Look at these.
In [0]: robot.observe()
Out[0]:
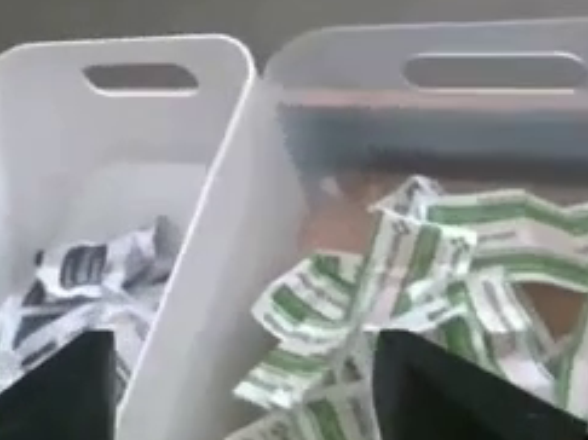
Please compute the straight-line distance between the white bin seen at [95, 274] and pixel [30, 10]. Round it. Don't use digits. one hundred eighty-eight centimetres
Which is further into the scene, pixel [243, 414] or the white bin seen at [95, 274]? the white bin seen at [95, 274]
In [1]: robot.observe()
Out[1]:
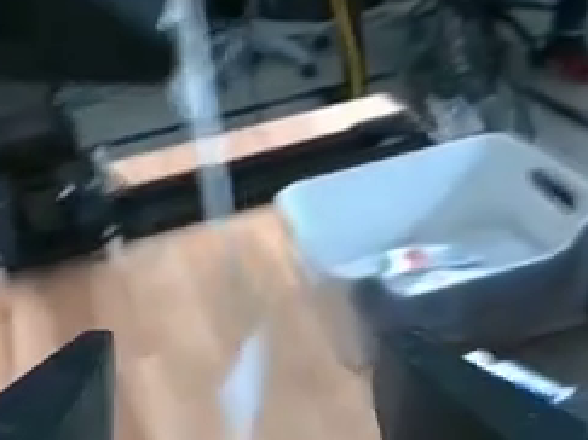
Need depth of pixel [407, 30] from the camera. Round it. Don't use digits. two hundred forty centimetres
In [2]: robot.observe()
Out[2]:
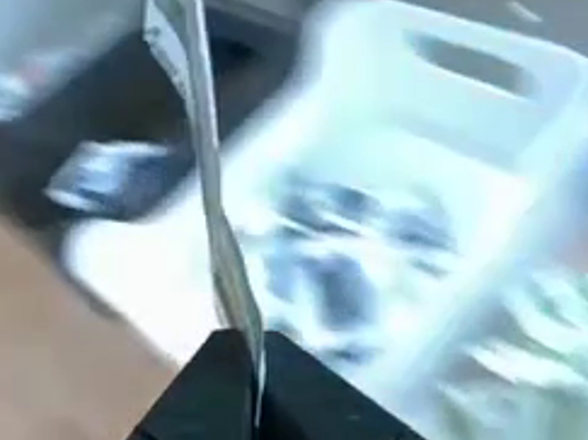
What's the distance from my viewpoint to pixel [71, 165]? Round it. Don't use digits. forty-seven centimetres
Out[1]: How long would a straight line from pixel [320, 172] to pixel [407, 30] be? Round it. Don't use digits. one hundred seventy-five centimetres
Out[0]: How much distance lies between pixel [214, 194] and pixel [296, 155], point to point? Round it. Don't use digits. six centimetres
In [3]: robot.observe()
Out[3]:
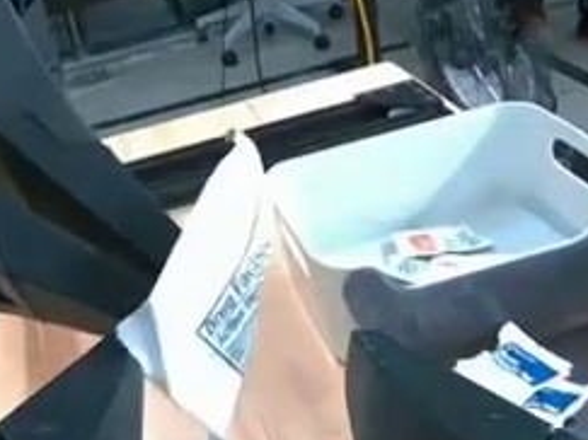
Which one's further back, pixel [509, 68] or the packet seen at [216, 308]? pixel [509, 68]
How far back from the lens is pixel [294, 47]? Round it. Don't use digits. three hundred forty-six centimetres
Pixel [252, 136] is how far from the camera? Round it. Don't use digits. seventy-four centimetres
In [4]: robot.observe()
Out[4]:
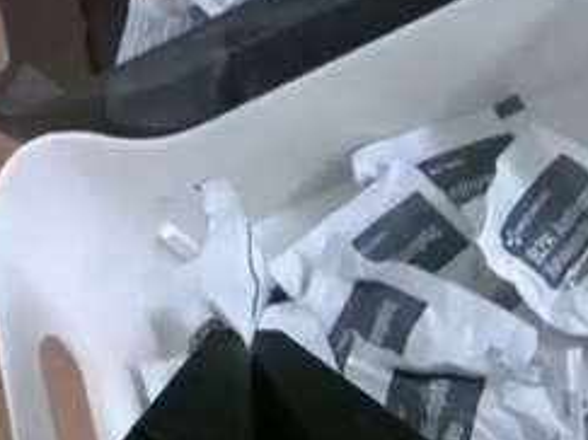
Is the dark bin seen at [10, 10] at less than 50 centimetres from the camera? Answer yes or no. yes
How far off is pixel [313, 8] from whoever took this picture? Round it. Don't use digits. eighteen centimetres
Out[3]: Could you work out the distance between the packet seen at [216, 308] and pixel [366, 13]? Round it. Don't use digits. two hundred sixty-six centimetres
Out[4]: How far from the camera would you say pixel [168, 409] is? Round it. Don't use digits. eight centimetres
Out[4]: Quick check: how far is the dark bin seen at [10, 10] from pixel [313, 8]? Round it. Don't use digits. ten centimetres
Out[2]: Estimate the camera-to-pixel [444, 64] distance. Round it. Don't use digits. thirty-eight centimetres
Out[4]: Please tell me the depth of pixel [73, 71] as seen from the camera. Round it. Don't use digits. twenty-six centimetres
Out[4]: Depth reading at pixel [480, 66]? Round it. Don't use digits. twenty-one centimetres
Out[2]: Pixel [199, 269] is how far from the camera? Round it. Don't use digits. thirty-eight centimetres
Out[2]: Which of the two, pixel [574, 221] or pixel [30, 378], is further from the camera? pixel [30, 378]
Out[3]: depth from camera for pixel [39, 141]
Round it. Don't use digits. thirteen centimetres
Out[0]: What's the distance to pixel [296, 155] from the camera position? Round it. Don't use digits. thirty centimetres
